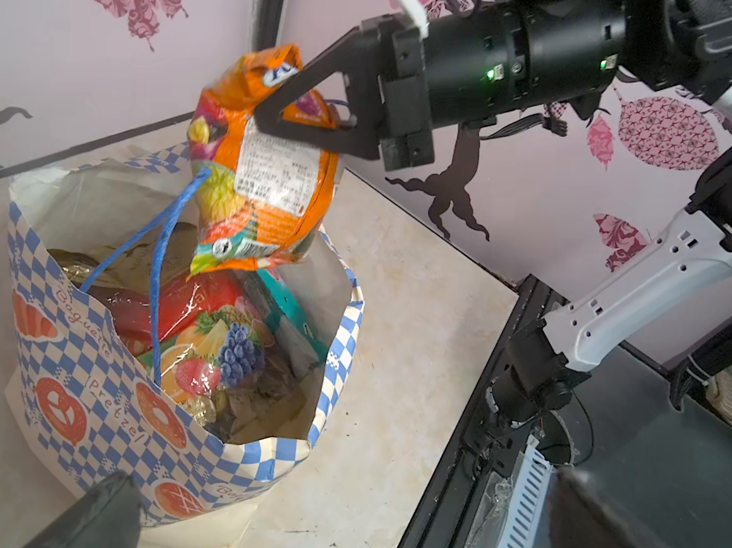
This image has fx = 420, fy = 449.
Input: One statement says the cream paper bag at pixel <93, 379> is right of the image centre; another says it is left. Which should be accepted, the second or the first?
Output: The second
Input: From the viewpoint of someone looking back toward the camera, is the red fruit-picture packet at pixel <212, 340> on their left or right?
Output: Right
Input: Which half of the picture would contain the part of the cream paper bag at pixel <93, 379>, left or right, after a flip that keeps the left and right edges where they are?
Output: Left
